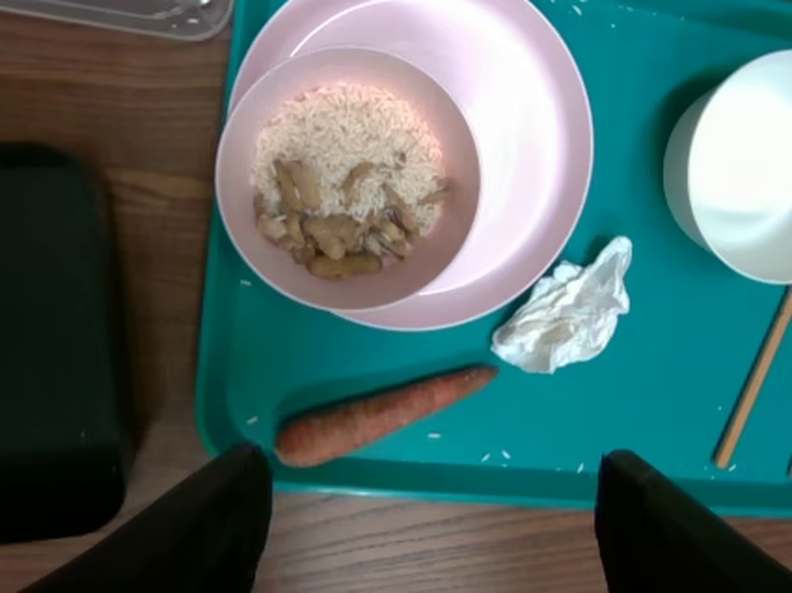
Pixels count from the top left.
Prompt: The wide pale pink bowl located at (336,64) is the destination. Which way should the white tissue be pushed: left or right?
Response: left

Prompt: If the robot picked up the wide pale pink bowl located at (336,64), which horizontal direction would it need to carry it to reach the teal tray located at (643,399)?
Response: right

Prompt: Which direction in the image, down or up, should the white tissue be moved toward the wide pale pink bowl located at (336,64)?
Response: up

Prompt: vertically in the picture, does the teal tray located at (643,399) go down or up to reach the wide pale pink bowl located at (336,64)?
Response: up

